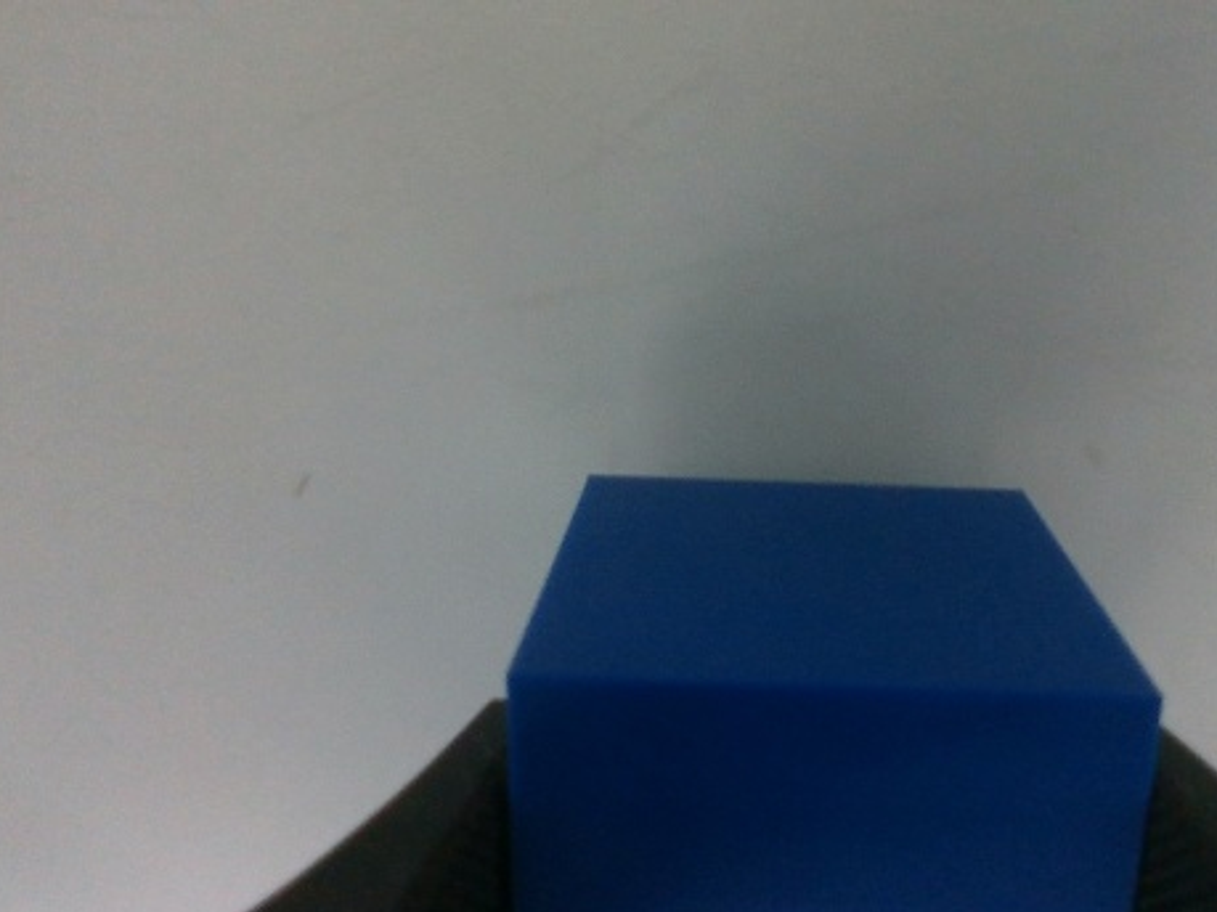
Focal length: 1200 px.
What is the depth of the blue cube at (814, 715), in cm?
9.5
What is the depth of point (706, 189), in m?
0.146
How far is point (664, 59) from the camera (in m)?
0.140
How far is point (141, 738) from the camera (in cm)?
16.8
